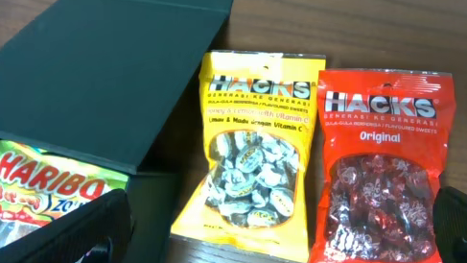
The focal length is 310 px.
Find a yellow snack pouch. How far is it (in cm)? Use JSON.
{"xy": [245, 209], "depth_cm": 24.8}
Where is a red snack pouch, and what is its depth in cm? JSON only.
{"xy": [385, 107], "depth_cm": 25.3}
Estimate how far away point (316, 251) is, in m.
0.24
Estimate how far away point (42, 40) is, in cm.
30.2
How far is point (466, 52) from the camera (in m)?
0.28
